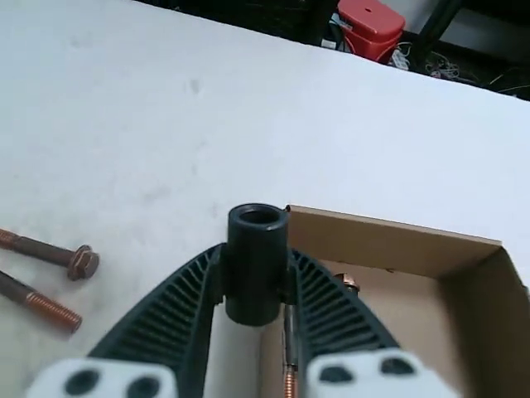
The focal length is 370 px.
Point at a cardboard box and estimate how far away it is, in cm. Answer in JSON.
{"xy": [445, 292], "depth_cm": 30.6}
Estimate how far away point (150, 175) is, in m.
0.299
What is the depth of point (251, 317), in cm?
13.6
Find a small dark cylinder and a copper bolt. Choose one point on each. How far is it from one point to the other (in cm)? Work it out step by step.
Small dark cylinder: pixel (254, 257), depth ≈ 12.5 cm
Copper bolt: pixel (81, 263), depth ≈ 23.3 cm
Offset across the image ≈ 11.4 cm
Depth offset = 23.3 − 12.5 = 10.8 cm
Distance = √(offset across the image² + depth offset²) = √(11.4² + 10.8²) = 15.7 cm
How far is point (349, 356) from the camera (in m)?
0.081
